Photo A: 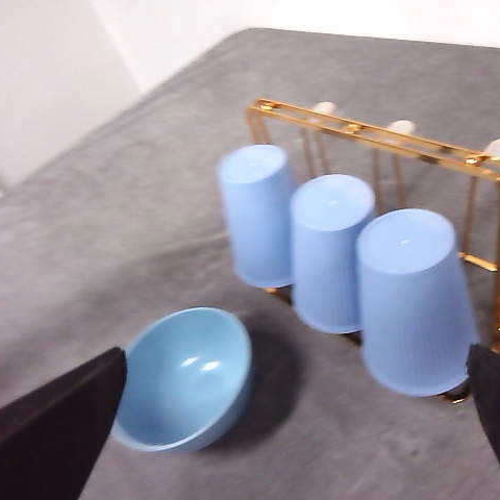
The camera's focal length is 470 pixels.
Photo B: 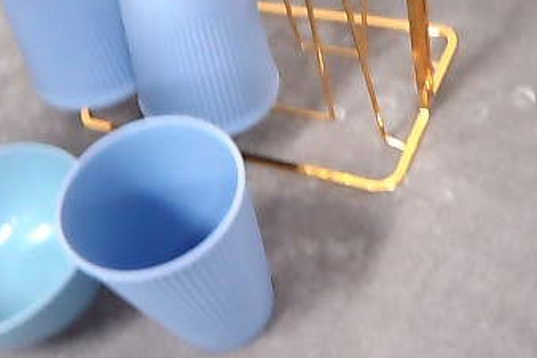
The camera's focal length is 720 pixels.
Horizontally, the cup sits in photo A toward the right.
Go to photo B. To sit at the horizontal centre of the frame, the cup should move right.
